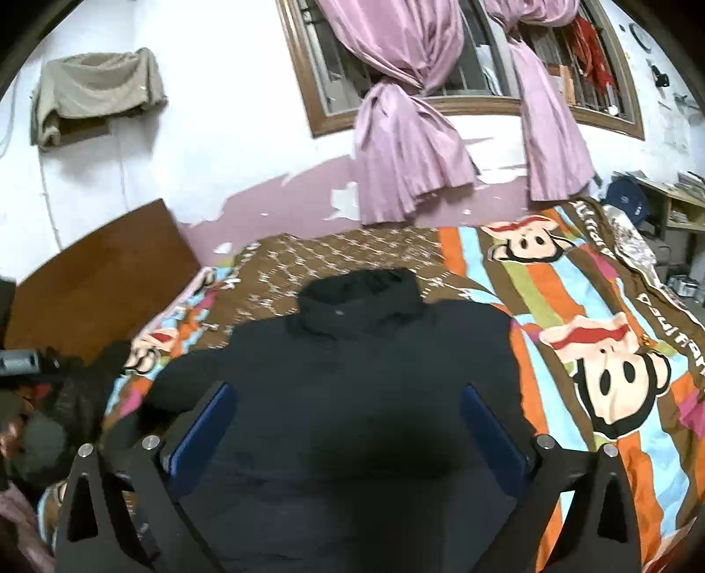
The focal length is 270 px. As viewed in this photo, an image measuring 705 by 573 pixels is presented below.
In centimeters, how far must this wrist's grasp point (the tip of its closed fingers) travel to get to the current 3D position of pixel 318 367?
33.2

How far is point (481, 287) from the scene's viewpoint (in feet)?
1.713

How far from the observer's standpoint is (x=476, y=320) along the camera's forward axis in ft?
1.274

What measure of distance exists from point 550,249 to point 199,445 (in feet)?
3.194

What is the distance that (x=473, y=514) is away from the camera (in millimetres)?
186

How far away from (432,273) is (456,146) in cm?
64.3

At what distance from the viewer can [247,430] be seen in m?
0.355

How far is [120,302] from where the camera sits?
2.759 feet

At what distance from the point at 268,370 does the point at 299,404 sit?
9.6 cm

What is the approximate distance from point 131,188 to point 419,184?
135.5cm

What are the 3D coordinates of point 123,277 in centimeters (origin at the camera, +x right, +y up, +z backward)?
(-96.9, 13.0, -86.3)

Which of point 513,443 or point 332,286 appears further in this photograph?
point 332,286

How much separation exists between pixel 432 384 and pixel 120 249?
49.98 inches

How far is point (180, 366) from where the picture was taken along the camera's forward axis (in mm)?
445

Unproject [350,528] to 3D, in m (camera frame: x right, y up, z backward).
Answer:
(0.003, -0.223, -0.205)

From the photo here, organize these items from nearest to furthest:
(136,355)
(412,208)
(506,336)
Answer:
(506,336) < (136,355) < (412,208)

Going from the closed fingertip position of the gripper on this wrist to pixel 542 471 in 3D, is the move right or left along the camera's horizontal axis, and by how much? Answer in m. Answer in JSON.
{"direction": "right", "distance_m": 0.054}

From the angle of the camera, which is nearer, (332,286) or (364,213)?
(332,286)

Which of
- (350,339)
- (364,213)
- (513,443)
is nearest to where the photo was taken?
(513,443)

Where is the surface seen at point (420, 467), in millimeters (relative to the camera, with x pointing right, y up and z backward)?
(80, -176, -252)

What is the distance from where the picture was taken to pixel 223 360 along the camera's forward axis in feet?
1.570

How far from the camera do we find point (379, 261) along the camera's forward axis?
0.813 meters

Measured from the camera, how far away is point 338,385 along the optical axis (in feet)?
1.350

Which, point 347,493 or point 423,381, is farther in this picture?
point 423,381

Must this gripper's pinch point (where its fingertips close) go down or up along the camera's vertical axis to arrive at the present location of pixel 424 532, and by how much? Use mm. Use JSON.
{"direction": "down", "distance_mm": 179}

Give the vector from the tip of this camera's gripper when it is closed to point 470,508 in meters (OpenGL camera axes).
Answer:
(0.121, -0.163, -0.063)

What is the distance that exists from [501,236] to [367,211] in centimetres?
53.7
